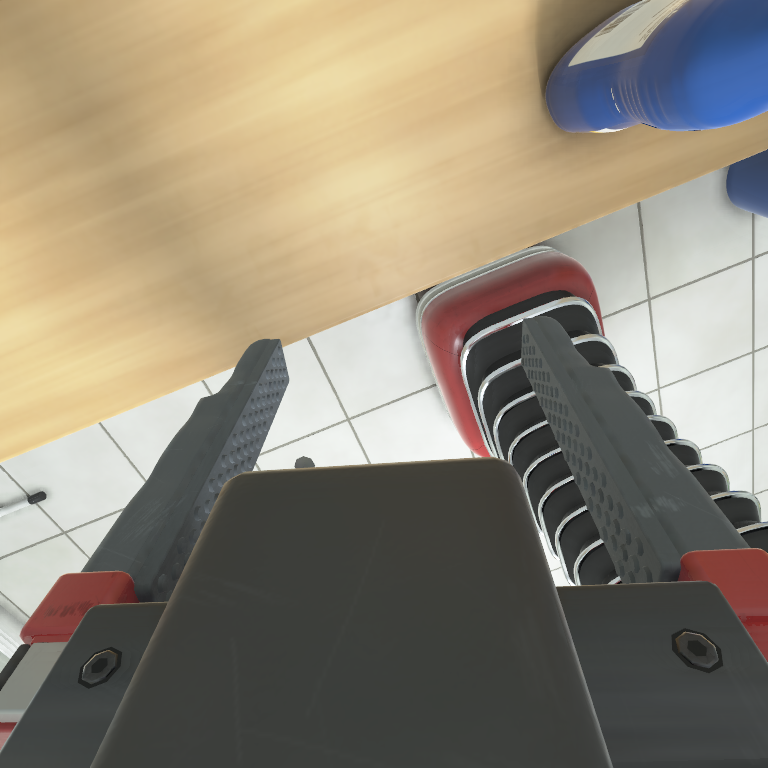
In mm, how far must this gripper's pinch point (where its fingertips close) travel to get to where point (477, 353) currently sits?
1029

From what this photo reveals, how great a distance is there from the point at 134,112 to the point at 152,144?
0.023 m

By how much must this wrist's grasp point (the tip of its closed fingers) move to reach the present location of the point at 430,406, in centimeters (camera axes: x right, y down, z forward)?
(14.2, 8.3, 138.6)

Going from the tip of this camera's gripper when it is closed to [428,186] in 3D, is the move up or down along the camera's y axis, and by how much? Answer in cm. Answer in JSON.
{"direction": "up", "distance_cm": 15.9}

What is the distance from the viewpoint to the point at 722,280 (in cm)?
149.5

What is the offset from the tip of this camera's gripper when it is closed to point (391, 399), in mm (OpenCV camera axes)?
(17, 60, 1355)

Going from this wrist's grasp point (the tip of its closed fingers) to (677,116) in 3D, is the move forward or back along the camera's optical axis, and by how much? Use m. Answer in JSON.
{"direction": "forward", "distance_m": 0.104}

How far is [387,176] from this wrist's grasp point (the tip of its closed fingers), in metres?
0.296

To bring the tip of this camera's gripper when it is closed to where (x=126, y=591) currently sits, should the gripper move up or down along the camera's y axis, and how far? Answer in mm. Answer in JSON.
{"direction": "down", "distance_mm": 45}

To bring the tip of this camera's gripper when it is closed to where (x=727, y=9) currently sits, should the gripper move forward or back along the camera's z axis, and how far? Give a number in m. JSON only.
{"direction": "forward", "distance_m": 0.068}

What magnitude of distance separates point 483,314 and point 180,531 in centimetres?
114.4

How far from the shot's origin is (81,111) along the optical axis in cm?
36.5

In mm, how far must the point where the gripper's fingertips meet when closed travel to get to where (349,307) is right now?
301

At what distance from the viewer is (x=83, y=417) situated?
0.473 metres

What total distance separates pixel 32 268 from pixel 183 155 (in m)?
0.161

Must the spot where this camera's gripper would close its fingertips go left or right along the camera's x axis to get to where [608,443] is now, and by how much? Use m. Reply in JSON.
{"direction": "right", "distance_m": 0.040}

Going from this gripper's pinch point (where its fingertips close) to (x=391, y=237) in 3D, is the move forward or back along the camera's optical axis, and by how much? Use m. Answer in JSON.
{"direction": "forward", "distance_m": 0.269}

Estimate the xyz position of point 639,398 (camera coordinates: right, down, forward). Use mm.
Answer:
(544, 31, 1040)

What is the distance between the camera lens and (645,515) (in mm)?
83

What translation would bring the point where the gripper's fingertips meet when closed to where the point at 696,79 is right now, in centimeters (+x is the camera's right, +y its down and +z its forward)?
(15.3, -14.4, 8.1)
